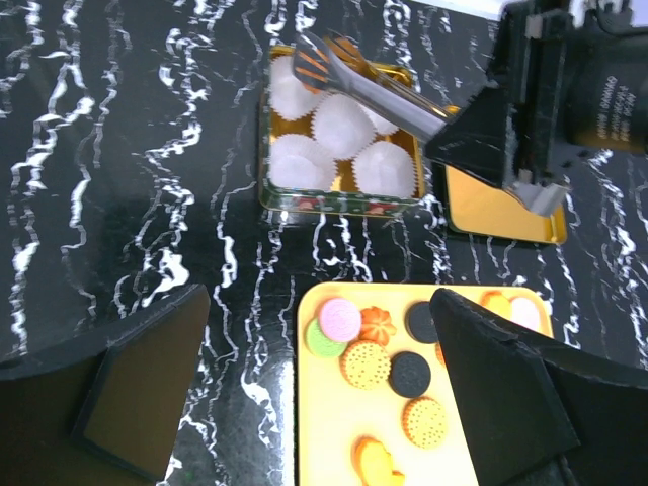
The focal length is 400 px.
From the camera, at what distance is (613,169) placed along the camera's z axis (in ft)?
1.95

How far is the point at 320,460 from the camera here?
366mm

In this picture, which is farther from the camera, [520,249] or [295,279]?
[520,249]

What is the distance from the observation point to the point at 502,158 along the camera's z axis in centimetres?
23.4

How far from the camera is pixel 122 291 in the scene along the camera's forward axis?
1.185 ft

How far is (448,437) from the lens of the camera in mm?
406

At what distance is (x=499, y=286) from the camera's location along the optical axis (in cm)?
47.9

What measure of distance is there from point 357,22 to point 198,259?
1.266 ft

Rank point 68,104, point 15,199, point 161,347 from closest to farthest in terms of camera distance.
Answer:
point 161,347
point 15,199
point 68,104

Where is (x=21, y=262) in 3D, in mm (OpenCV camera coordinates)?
(-268, 14, 345)

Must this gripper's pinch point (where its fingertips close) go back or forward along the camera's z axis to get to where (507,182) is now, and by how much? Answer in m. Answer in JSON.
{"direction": "forward", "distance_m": 0.090}

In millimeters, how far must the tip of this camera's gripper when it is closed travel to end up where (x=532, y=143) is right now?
153

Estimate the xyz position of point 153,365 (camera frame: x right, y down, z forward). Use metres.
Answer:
(-0.044, 0.031, 0.101)

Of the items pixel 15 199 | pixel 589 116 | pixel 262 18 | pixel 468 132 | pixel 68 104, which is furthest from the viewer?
pixel 262 18

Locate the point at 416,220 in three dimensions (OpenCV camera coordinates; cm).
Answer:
(10.9, -3.2, 47.1)

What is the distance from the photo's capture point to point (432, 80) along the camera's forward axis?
0.54 m

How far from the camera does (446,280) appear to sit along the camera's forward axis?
0.46 m

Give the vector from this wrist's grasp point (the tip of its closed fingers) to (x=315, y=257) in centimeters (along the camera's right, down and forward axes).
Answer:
(-0.9, -0.8, 27.4)

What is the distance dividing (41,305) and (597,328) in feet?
2.05

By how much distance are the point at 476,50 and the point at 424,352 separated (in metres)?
0.45

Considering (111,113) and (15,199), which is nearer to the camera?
(15,199)

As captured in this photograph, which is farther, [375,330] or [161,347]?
[375,330]

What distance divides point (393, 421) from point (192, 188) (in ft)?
1.02

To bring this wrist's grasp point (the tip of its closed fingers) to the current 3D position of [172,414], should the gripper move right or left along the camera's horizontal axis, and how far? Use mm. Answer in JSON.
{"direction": "left", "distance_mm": 43}

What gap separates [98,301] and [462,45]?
0.58 meters

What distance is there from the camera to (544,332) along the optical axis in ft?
1.53

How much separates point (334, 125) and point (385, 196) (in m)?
0.10
